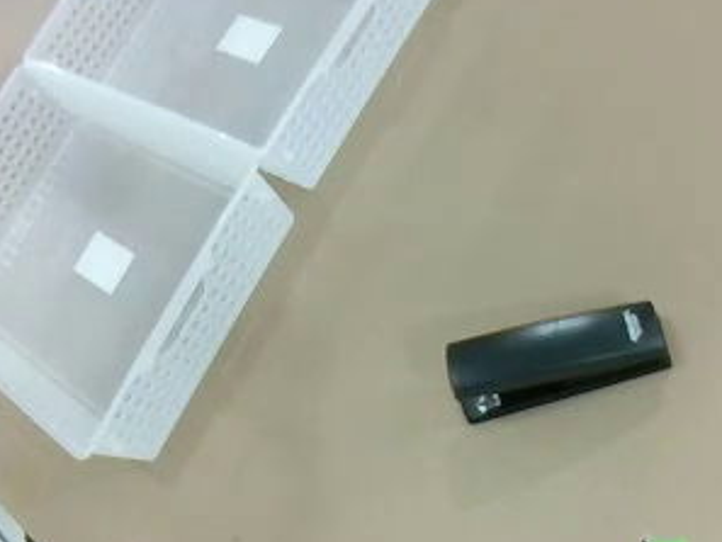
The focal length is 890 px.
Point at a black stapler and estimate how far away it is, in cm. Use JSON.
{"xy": [506, 373], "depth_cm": 45.6}
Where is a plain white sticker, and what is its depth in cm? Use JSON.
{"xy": [251, 35], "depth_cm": 66.7}
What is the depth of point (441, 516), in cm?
48.8
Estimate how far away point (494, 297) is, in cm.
51.8
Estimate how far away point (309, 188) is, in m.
0.59
